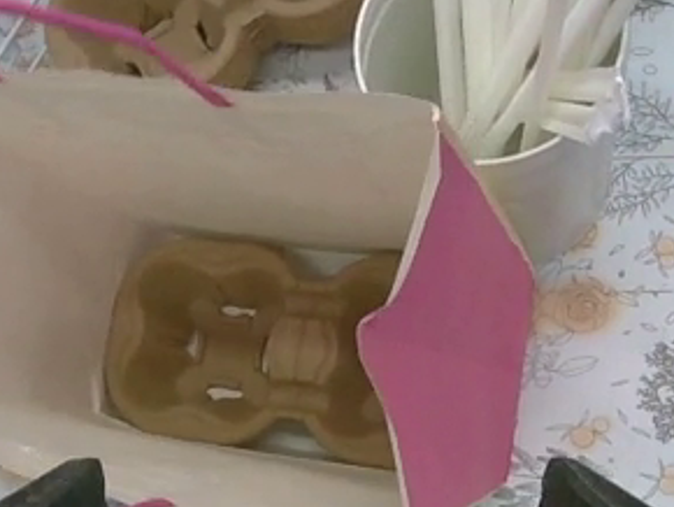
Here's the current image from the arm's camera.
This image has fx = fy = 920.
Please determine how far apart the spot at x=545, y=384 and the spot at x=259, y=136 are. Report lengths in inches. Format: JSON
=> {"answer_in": 9.3}
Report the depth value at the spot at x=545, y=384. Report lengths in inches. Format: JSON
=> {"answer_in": 18.4}
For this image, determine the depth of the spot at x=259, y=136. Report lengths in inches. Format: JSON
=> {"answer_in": 11.9}
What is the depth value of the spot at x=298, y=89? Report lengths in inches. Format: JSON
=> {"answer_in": 21.5}
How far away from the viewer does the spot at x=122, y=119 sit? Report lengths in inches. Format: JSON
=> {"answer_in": 12.1}
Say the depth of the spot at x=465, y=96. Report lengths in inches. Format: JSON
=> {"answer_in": 16.0}
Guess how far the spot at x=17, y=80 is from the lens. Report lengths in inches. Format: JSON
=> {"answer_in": 11.4}
